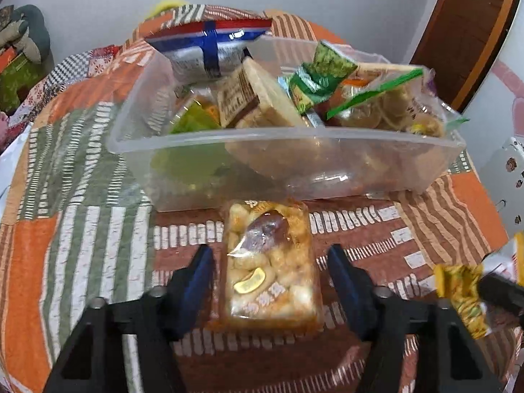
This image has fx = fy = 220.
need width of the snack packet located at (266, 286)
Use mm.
About 47 millimeters.
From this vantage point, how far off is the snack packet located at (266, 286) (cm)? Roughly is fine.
About 10 centimeters from the camera.
